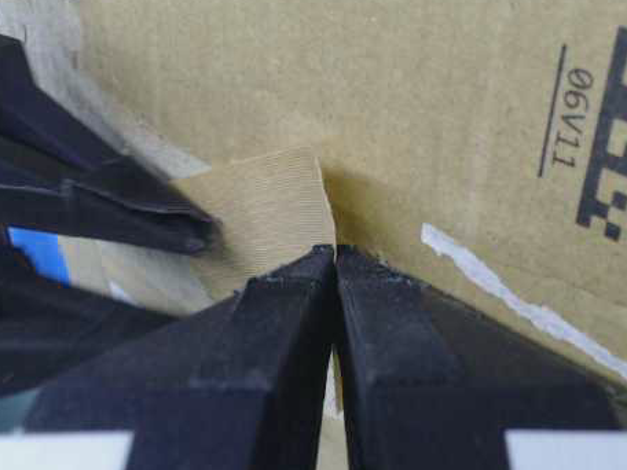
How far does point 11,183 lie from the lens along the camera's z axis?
149 mm

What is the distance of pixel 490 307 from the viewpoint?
0.406ft

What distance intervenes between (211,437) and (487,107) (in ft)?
0.202

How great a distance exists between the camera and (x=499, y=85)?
108 millimetres

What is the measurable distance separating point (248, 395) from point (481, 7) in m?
0.059

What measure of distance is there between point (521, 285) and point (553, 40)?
3.4 cm

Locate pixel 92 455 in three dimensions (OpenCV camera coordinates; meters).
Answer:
(-0.017, 0.017, 0.066)

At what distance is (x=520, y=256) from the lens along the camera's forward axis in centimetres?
11.5

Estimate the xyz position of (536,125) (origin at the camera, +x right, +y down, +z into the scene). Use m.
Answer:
(0.027, -0.013, 0.106)

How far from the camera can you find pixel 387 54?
0.399ft

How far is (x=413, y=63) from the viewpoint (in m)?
0.118

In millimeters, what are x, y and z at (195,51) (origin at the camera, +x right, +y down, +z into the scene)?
(-21, -33, 160)

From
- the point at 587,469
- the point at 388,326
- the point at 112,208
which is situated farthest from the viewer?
the point at 112,208

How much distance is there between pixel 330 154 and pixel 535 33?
5.7 cm

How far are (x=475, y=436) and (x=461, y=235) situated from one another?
0.057m

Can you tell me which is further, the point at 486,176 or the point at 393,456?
the point at 486,176

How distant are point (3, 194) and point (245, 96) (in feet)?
0.146

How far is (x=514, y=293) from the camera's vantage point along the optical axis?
0.119 metres

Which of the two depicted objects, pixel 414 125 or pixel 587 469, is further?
pixel 414 125

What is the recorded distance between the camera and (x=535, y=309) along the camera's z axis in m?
0.117

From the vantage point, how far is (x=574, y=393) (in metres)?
0.073

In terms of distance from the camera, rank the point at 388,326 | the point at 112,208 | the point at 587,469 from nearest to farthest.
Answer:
the point at 587,469 < the point at 388,326 < the point at 112,208

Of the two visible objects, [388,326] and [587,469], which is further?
[388,326]
